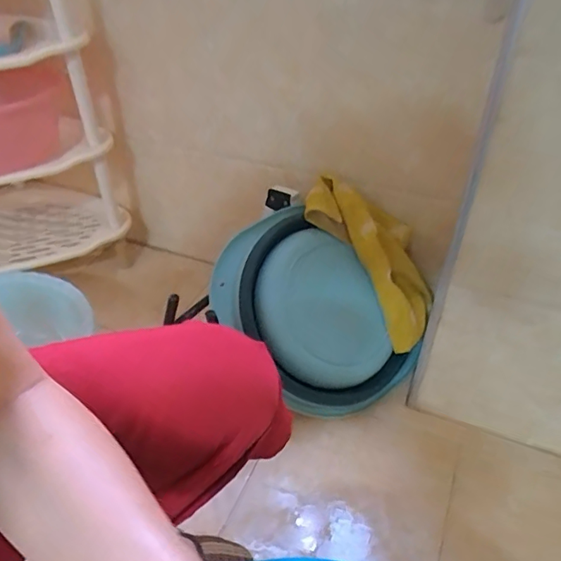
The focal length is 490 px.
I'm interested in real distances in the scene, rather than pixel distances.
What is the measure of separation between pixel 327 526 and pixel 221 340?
445mm

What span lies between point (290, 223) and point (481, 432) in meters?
0.47

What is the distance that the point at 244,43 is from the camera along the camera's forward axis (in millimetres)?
815

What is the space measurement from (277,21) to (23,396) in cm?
66.6

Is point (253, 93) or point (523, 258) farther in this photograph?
point (253, 93)

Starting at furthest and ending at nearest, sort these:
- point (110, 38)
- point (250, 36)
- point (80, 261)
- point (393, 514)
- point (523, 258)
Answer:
1. point (80, 261)
2. point (110, 38)
3. point (250, 36)
4. point (393, 514)
5. point (523, 258)

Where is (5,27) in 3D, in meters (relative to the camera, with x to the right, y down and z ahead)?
(-0.531, -0.488, 0.973)

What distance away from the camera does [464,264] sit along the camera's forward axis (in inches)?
25.99

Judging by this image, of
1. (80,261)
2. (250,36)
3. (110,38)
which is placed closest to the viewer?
(250,36)

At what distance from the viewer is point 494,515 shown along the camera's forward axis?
0.71 metres

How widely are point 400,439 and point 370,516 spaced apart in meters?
0.14

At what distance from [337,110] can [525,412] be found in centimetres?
57.8

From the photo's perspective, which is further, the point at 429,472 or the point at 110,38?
the point at 110,38

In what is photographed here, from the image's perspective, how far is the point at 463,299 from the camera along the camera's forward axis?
2.293ft

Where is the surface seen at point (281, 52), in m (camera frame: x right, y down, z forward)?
(0.001, -0.357, 0.786)

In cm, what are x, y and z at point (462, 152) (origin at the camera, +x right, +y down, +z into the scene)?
(24.9, -17.4, 67.9)

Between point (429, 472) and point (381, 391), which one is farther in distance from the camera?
point (381, 391)

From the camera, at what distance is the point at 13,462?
0.28 m

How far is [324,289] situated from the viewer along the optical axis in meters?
0.83

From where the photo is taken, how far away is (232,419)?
38.7 cm

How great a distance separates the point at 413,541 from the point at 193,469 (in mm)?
451

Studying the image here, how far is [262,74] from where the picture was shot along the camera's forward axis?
832mm

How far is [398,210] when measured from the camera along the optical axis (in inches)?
35.65
